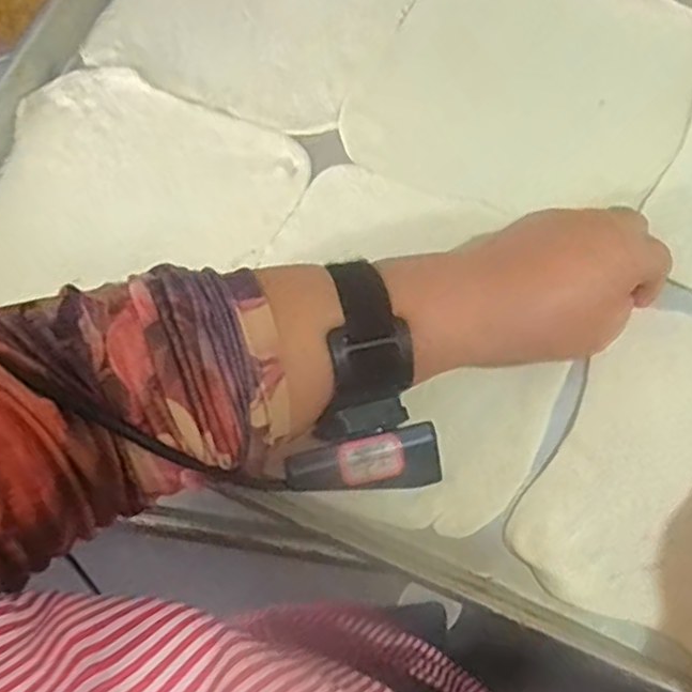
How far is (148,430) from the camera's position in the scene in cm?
28.3

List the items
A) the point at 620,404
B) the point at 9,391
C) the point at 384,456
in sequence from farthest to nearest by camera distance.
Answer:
the point at 620,404
the point at 384,456
the point at 9,391

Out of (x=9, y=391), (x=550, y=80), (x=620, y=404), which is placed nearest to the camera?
(x=9, y=391)

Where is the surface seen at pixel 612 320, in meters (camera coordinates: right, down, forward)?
(0.130, -0.012, 0.328)

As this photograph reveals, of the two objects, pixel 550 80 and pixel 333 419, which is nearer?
pixel 333 419

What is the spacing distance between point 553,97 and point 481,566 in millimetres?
297

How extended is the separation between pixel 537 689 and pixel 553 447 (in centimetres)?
91.3

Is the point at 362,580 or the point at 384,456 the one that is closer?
the point at 384,456

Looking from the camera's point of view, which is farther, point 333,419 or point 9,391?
point 333,419

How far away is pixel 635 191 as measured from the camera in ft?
1.35

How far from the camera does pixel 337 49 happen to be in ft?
1.57

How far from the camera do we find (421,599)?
3.636ft

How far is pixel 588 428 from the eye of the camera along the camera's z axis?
370 millimetres

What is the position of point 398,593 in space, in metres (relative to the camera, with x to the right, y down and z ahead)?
(0.087, 0.398, 1.102)

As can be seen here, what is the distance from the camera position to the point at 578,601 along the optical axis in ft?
1.13

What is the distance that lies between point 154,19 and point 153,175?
0.12m

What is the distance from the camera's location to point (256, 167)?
0.46m

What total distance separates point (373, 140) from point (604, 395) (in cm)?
21.6

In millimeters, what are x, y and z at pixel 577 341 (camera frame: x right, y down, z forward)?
(112, -2, 326)

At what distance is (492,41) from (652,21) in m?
0.10

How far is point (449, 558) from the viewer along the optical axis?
0.36 m

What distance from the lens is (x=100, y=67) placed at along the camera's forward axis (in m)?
0.50

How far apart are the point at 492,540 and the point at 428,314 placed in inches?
5.42
